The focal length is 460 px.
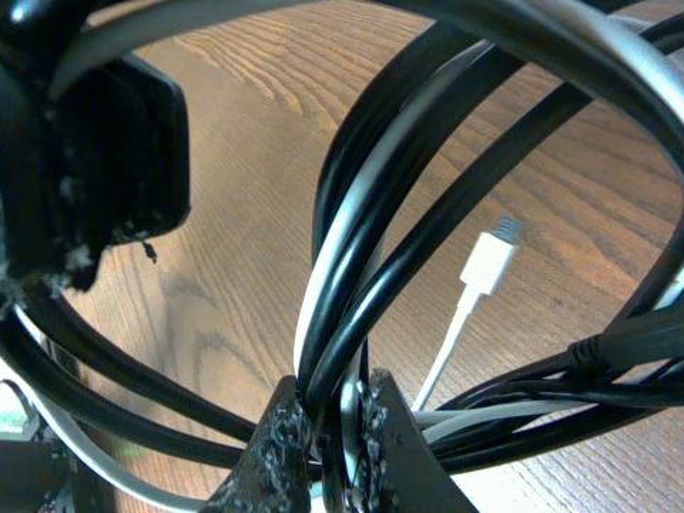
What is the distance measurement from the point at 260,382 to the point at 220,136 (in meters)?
0.301

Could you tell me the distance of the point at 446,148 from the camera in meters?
0.314

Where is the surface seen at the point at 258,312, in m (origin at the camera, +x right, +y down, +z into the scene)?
(-0.067, 0.045, 0.370)

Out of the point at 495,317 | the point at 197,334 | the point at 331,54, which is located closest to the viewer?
the point at 495,317

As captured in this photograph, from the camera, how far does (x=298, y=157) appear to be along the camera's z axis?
412 mm

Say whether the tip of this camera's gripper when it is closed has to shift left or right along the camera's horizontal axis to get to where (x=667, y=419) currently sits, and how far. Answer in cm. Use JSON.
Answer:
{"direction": "right", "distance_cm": 13.7}

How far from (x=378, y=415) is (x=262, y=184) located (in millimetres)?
379

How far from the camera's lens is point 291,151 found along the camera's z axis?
42.3cm

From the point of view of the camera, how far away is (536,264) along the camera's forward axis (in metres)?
0.249

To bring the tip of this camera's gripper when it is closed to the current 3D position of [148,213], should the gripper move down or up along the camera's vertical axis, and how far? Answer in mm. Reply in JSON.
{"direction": "up", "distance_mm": 38}

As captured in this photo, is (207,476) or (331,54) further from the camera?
(331,54)

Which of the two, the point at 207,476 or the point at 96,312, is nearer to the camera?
the point at 207,476

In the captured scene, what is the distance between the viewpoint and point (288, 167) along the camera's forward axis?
0.416 m

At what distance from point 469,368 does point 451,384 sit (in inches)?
0.53

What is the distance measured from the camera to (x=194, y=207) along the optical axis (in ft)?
1.623

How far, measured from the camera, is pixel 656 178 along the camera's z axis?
0.229 m

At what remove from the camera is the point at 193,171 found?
20.72 inches

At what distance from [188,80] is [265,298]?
0.414 m

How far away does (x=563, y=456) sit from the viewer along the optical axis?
210 mm

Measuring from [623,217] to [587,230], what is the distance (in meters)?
0.017

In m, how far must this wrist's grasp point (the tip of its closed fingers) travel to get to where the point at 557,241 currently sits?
0.196

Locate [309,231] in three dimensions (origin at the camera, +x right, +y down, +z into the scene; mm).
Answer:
(-26, -20, 368)

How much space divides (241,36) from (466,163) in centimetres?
41.5

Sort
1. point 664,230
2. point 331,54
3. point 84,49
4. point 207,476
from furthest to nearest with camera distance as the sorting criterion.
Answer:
point 331,54 → point 207,476 → point 664,230 → point 84,49

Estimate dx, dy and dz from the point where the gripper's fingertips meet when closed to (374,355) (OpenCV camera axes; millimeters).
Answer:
(24, 27, 195)

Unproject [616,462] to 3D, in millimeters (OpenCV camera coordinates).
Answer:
(116, 87, 198)

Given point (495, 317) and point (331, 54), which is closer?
point (495, 317)
